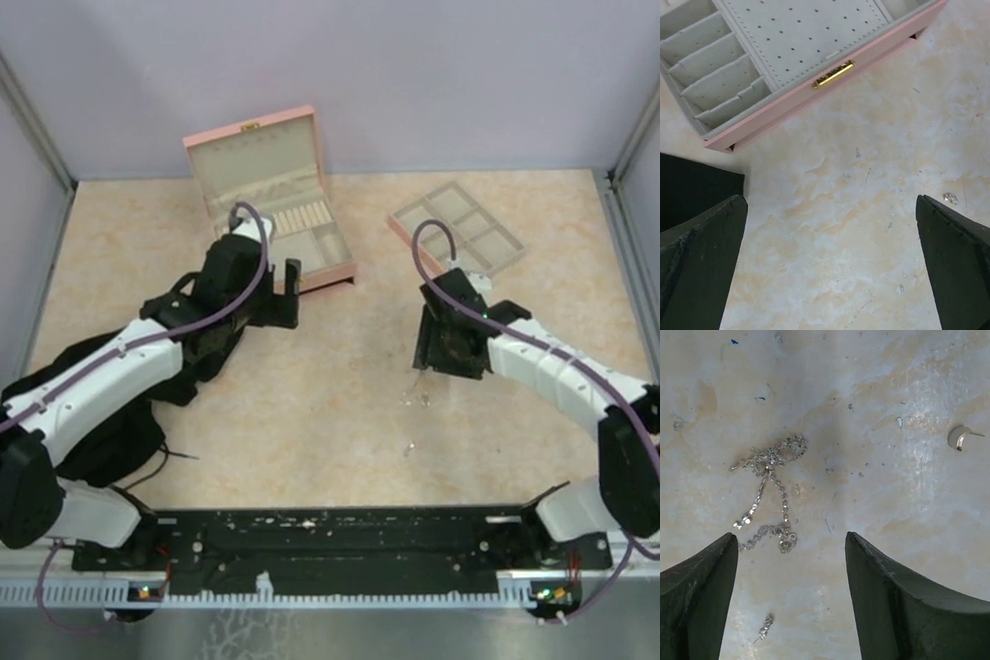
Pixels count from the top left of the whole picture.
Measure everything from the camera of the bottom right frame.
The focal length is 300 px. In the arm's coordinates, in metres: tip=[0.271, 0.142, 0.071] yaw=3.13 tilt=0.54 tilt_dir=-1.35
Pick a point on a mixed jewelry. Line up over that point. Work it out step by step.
Mixed jewelry: at (769, 458)
Going straight down, the gripper lands at: (803, 498)
Offset right in the picture ≈ -0.022 m
Offset up in the picture ≈ 0.028 m
Picture right, in the arm's axes = (cos(yaw), sin(yaw)) = (cos(3.13), sin(3.13)) = (-1.000, 0.012)
Picture up, in the arm's axes = (-sin(yaw), cos(yaw)) = (-0.012, -1.000)
Move = offset right × picture right + offset up × picture up = -0.022 × (-1.000, 0.012) + 0.028 × (-0.012, -1.000) = (0.022, -0.028) m
New position = tip + move = (0.271, 0.142) + (0.022, -0.028) = (0.293, 0.114) m
Length of the move = √(0.022² + (-0.028)²) = 0.036 m
Lined up before the move (within 0.02 m)? 0.036 ≥ 0.02, so no
